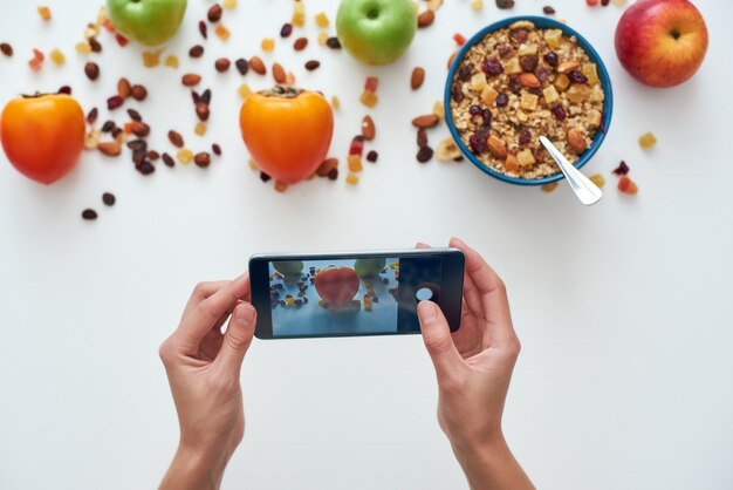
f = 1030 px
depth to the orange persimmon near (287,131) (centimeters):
85.5
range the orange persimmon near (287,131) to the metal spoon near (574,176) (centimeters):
24.5
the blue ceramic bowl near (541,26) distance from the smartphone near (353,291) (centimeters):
29.1
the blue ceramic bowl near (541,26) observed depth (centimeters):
88.7
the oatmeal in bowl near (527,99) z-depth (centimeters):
88.0
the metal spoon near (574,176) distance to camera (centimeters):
87.3
